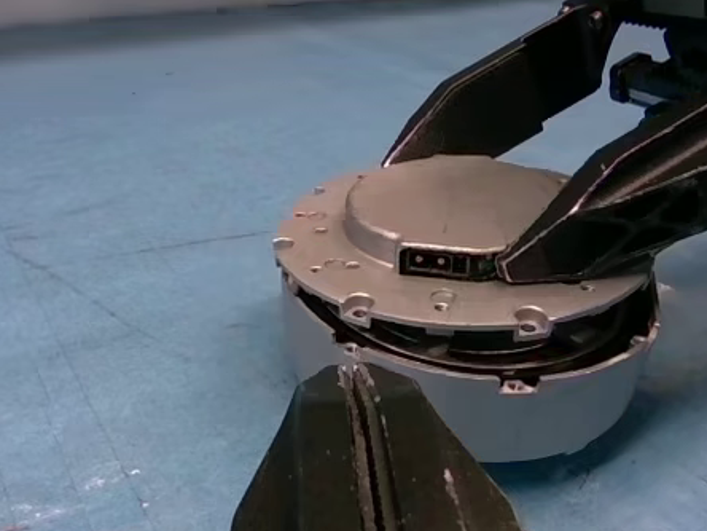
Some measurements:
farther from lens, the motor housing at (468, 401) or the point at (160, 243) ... The point at (160, 243).
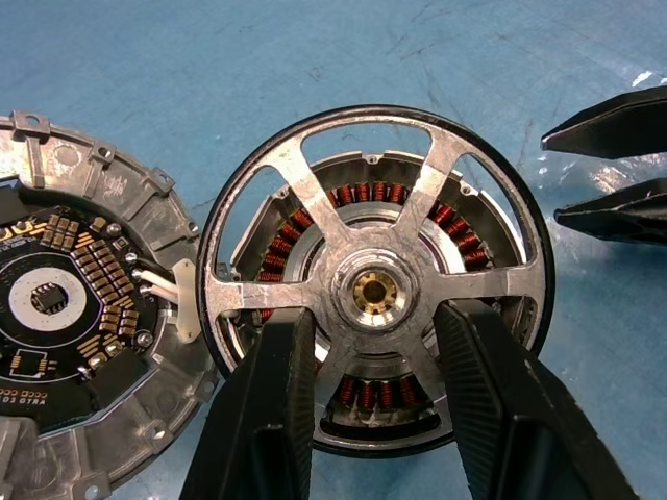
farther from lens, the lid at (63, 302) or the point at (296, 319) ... The lid at (63, 302).
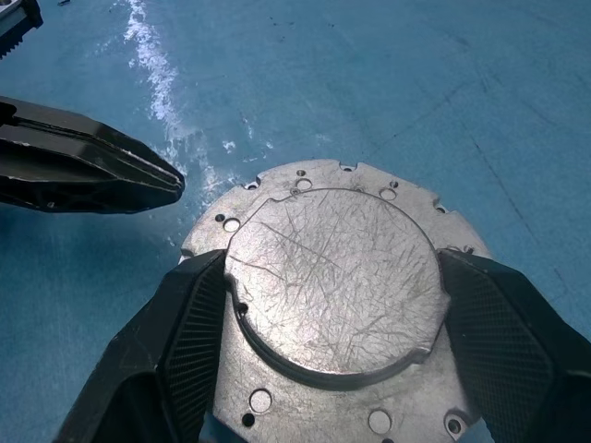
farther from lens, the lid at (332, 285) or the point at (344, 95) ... The point at (344, 95).
